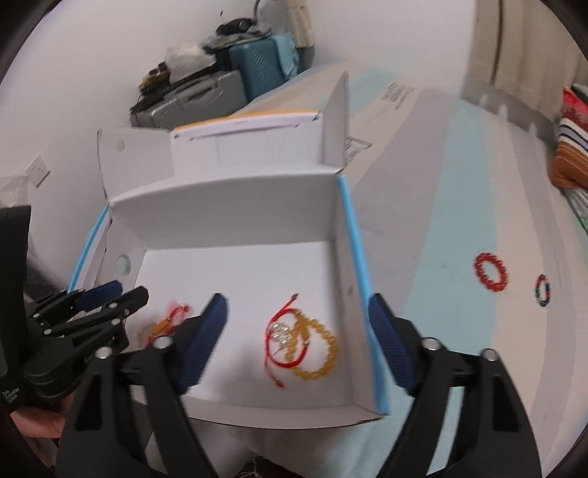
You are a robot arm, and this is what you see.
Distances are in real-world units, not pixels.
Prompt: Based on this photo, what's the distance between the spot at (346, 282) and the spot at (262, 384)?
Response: 14.9 cm

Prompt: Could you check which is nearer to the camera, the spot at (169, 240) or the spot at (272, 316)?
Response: the spot at (272, 316)

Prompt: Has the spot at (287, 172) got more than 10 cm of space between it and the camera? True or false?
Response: true

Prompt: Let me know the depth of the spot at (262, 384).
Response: 21.3 cm

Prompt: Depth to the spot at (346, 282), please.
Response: 23.0 cm

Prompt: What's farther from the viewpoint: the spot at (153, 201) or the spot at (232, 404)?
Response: the spot at (153, 201)

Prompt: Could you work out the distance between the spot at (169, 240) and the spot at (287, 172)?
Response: 22.3 cm

